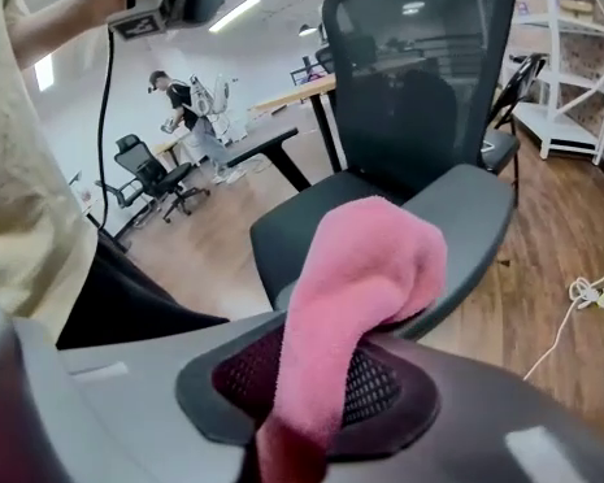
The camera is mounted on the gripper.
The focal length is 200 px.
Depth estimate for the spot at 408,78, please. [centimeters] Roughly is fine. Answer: Roughly 27 cm.
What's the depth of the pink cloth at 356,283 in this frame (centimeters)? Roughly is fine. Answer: About 8 cm.
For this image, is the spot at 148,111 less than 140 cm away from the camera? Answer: No.
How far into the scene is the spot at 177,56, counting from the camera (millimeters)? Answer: Roughly 2414 mm from the viewpoint.
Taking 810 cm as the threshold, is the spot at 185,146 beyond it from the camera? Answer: No.
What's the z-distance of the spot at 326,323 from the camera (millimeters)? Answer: 75 mm or so.
